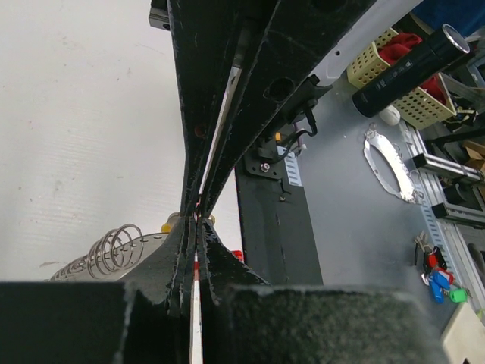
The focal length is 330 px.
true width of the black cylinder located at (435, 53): 6.5 centimeters
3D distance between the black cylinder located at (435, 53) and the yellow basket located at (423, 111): 24.1 centimeters
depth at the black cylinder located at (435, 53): 61.5 centimeters
